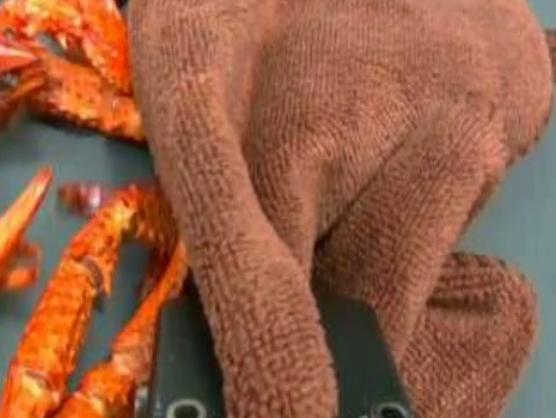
Q1. between pixel x=512, y=41 and pixel x=344, y=176 which is further from camera
A1. pixel x=512, y=41

Q2. between the towel near x=300, y=181 and pixel x=120, y=163 which is further from camera
A2. pixel x=120, y=163

Q3. between pixel x=151, y=67 and pixel x=407, y=82 which is further from camera
A3. pixel x=407, y=82

